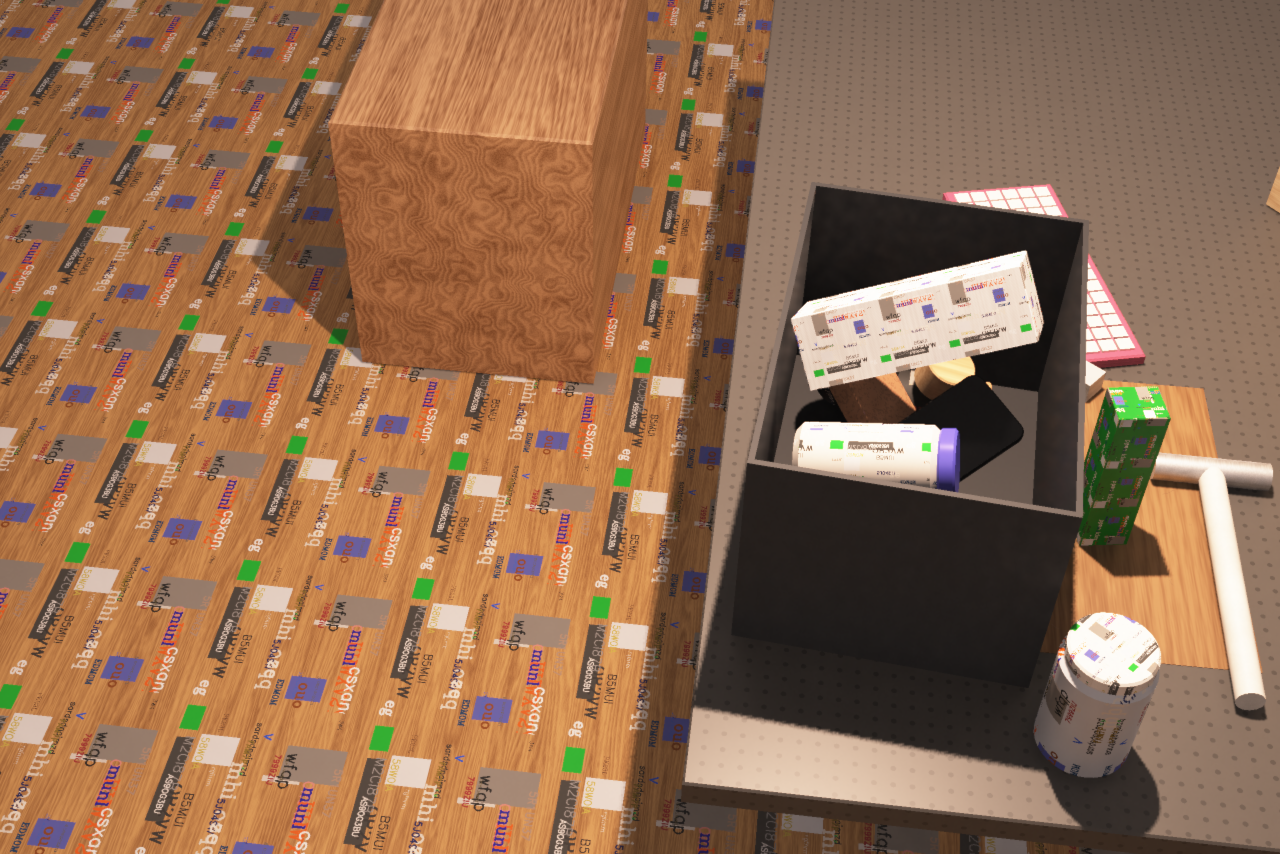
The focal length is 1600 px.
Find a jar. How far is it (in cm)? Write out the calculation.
Location: (882, 452)
Edge pixels: (795, 434), (959, 461)
Size in the image = √((959 - 795)² + (461 - 434)²) = 166 px
Actual size ≈ 13.9 cm
Distance from the camera = focal length × actual size / size in the image = 1600 × 13.9 / 166 = 134.0 cm
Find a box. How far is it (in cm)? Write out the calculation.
Location: (919, 321)
Edge pixels: (799, 350), (1036, 295)
Size in the image = √((1036 - 799)² + (350 - 295)²) = 243 px
Actual size ≈ 20.3 cm
Distance from the camera = focal length × actual size / size in the image = 1600 × 20.3 / 243 = 133.7 cm
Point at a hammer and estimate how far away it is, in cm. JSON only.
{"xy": [1226, 557], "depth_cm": 145.4}
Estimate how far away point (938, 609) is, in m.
1.332
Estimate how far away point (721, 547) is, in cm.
148.6
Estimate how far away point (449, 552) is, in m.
2.464
